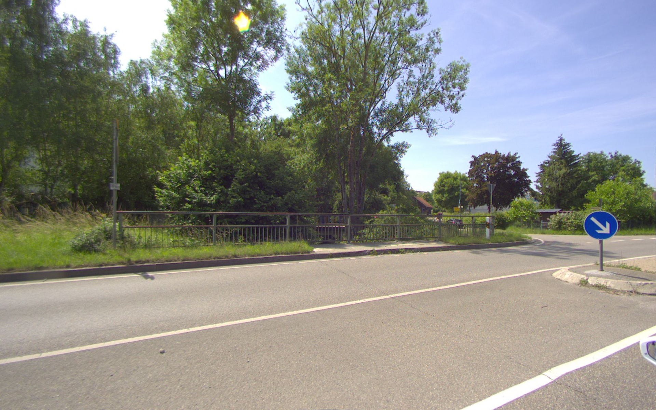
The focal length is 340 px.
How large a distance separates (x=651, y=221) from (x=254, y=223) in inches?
1494

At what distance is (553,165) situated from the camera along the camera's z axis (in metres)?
60.7

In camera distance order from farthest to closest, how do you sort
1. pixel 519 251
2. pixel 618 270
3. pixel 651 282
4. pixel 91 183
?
pixel 91 183 > pixel 519 251 > pixel 618 270 > pixel 651 282

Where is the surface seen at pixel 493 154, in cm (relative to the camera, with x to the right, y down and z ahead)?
(2773, -861, 5739)

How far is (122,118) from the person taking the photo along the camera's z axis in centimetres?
1696

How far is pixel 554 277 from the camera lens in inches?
283

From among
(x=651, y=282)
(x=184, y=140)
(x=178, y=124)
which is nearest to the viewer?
(x=651, y=282)

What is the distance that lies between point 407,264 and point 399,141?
18394mm

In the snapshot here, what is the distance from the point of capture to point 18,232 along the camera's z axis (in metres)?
8.21

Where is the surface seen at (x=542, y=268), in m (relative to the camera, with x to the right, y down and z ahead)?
(5.08, 1.40, 8.06)

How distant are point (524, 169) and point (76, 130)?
61.6 meters

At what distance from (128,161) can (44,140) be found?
159 inches

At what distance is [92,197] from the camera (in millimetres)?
18224

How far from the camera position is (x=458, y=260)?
908 cm

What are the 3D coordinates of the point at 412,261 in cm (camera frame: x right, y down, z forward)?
(220, 138, 898)

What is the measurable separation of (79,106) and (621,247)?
2458cm

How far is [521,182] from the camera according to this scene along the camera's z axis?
2290 inches

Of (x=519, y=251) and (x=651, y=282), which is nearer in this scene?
(x=651, y=282)

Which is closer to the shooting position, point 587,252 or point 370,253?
point 370,253

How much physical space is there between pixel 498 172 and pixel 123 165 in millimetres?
60413

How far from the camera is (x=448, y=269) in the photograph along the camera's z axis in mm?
7807

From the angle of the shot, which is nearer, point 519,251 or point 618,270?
point 618,270

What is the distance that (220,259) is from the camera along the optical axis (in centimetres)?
805
